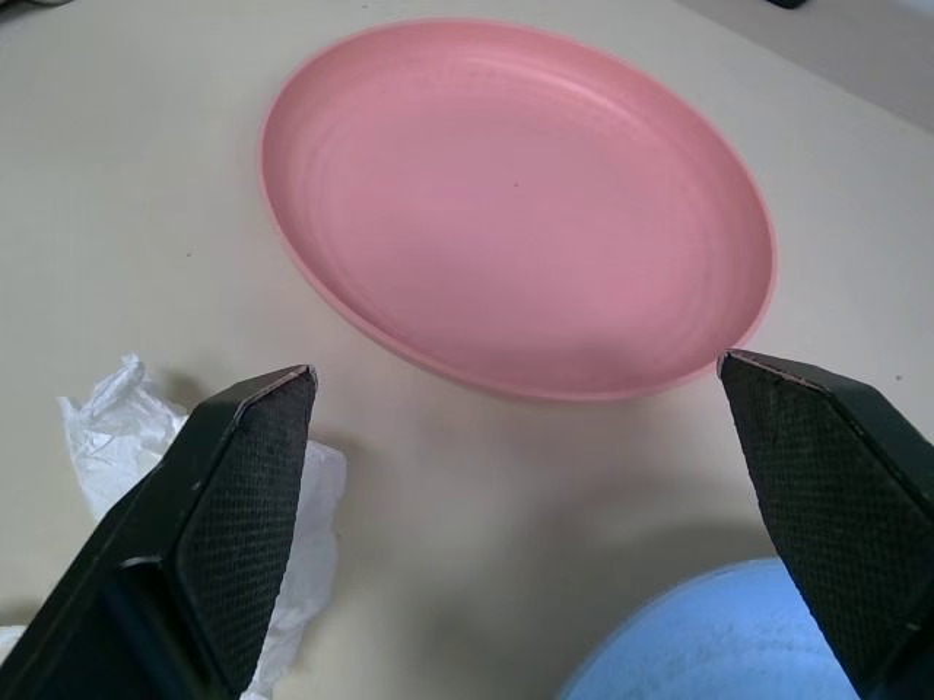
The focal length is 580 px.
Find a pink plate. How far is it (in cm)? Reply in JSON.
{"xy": [518, 204], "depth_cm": 24.2}
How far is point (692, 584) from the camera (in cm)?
13.5
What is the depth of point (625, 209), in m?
0.256
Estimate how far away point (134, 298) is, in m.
0.180
